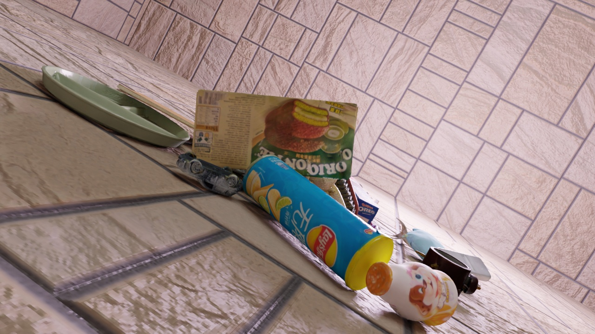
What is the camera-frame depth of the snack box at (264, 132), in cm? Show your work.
Edge pixels: (194, 126), (354, 142)
True size across the line of sight ~ 24.3 cm
Size in pixels = sqrt((354 - 194)**2 + (142 - 126)**2) = 161 px
Focal length ~ 430 px
Distance = focal length * true size / size in pixels = 430 * 24.3 / 161 = 64.9 cm
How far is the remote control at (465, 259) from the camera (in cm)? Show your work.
Edge pixels: (440, 248), (485, 281)
True size across the line of sight ~ 11.2 cm
Size in pixels = sqrt((485 - 440)**2 + (281 - 248)**2) = 56 px
Distance = focal length * true size / size in pixels = 430 * 11.2 / 56 = 86.0 cm
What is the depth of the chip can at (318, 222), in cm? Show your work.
Edge pixels: (256, 159), (371, 265)
True size across the line of sight ~ 19.5 cm
Size in pixels = sqrt((371 - 256)**2 + (265 - 159)**2) = 156 px
Distance = focal length * true size / size in pixels = 430 * 19.5 / 156 = 53.8 cm
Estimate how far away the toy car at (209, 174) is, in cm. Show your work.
Edge pixels: (176, 162), (242, 187)
True size across the line of sight ~ 9.1 cm
Size in pixels = sqrt((242 - 176)**2 + (187 - 162)**2) = 71 px
Distance = focal length * true size / size in pixels = 430 * 9.1 / 71 = 55.1 cm
